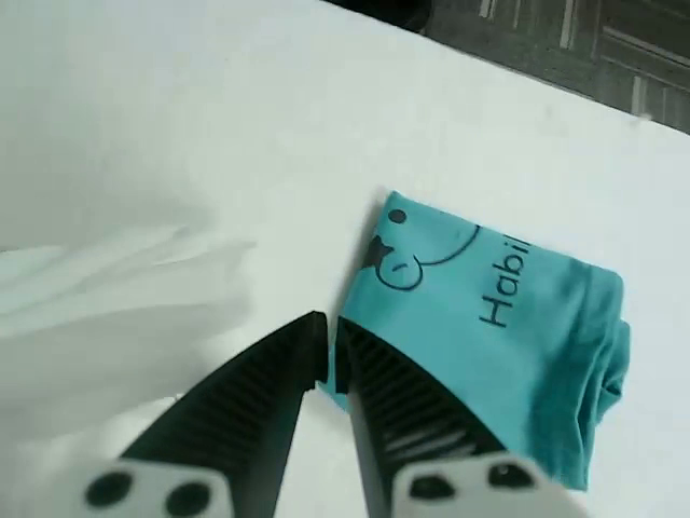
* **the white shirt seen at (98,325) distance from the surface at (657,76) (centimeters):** 133.1
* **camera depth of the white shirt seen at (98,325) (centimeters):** 26.7
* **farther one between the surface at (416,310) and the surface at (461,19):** surface at (461,19)
